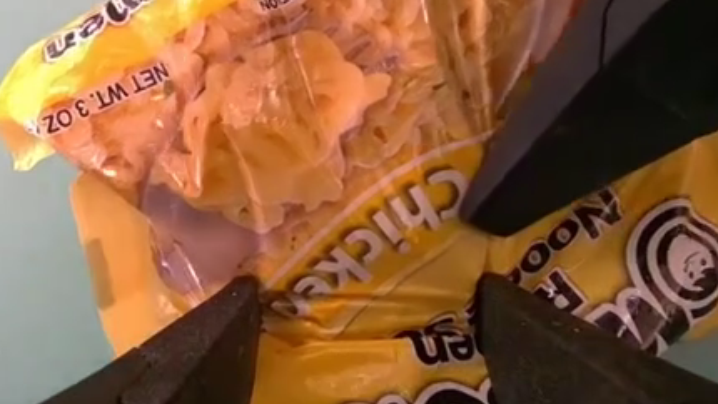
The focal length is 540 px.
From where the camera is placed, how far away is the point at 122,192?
9.6 cm

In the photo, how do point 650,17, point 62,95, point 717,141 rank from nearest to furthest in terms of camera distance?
point 650,17 → point 62,95 → point 717,141

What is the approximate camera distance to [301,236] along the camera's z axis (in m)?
0.099

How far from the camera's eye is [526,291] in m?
0.101

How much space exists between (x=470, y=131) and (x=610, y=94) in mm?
24

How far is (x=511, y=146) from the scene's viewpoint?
91 millimetres

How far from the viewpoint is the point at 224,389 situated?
79 mm

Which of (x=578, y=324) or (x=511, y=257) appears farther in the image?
(x=511, y=257)

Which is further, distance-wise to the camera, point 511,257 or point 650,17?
point 511,257

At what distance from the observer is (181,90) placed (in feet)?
0.313

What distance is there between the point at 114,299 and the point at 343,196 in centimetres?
5.6

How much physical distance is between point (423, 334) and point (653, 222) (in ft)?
0.167

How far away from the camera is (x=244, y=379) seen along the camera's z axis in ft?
0.299

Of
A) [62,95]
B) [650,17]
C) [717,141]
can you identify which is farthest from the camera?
[717,141]

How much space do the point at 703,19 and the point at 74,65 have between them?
0.099 m

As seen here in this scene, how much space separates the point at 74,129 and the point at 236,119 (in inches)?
1.16

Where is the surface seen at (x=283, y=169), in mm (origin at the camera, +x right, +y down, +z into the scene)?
(-14, -6, 96)

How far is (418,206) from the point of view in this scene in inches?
3.88

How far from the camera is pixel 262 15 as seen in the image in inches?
3.78

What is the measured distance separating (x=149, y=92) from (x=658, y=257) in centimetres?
10.2

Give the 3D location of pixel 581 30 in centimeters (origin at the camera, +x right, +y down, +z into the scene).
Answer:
(3.2, -2.5, 8.1)

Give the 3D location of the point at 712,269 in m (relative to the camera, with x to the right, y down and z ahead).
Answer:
(0.069, 0.013, 0.110)
